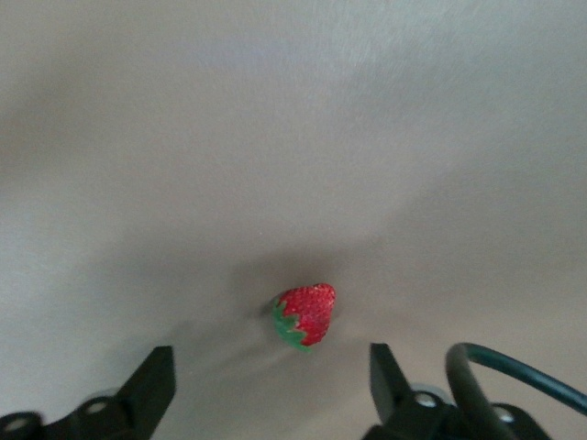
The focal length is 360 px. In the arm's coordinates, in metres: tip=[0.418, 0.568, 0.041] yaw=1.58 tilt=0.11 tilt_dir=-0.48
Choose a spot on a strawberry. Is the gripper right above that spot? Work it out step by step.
Strawberry: at (303, 311)
Going straight down, the gripper lands at: (277, 323)
Gap right in the image ≈ 0.014 m
Gap up in the image ≈ 0.007 m
Image right, in the arm's axes = (cos(yaw), sin(yaw)) = (cos(1.58), sin(1.58)) = (-0.009, 1.000)
Image up, in the arm's axes = (-sin(yaw), cos(yaw)) = (-1.000, -0.009)
Move = gap right * image right + gap up * image up = 0.014 * (-0.009, 1.000) + 0.007 * (-1.000, -0.009) = (-0.007, 0.014) m
New position = tip + move = (0.418, 0.568) + (-0.007, 0.014) = (0.411, 0.582) m
Distance to move = sqrt((-0.007)^2 + 0.014^2) = 0.016 m
Lined up (within 0.02 m)? 0.016 < 0.02, so yes
